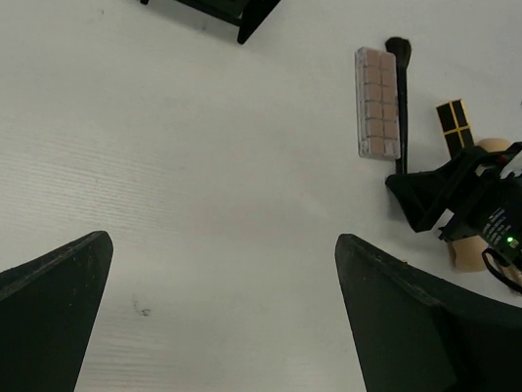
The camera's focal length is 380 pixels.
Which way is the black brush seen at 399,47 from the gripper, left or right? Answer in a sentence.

With the gripper as reference, the black brush seen at 399,47 sits to the right.

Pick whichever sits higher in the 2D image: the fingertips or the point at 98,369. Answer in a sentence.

In the 2D image, the fingertips appear higher than the point at 98,369.

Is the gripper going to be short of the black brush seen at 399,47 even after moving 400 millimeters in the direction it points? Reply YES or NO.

NO

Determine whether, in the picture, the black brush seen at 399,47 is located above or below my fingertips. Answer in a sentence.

The black brush seen at 399,47 appears above the fingertips in the picture.

